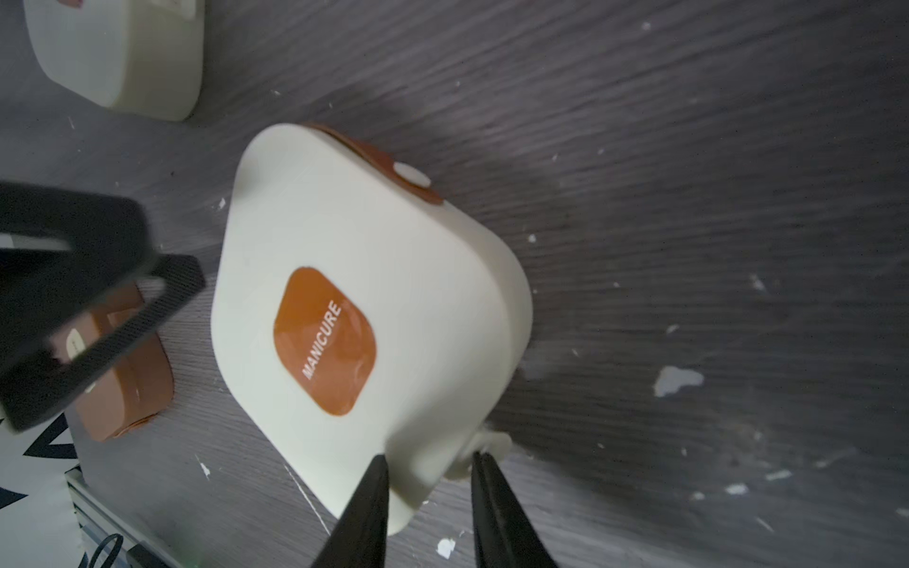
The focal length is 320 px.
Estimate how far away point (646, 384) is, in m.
0.085
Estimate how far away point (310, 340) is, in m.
0.097
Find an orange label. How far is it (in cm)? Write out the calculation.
Pixel: (323, 332)
Edges: (283, 296), (363, 384)
Span in the image = √((363 − 283)² + (384 − 296)²) = 119 px
True span ≈ 3.7 cm
Depth = focal length × true span ÷ span in the image = 320 × 3.7 ÷ 119 = 9.9 cm
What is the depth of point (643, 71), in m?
0.073
